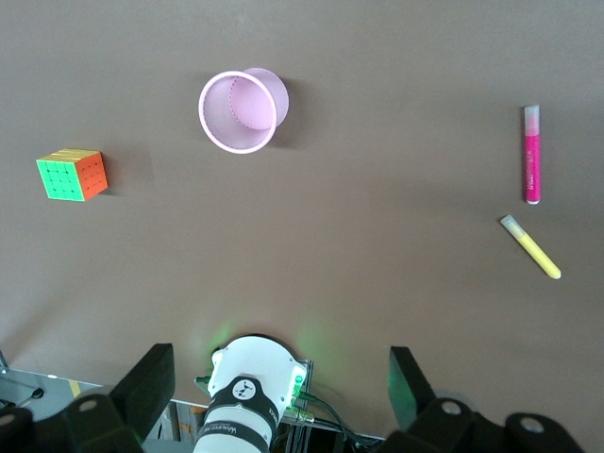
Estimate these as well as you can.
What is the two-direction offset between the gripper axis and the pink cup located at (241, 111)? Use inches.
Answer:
Shift 3.0 inches left and 7.6 inches up.
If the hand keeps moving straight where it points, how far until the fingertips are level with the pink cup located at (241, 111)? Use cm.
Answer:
The pink cup located at (241, 111): 34.6 centimeters.
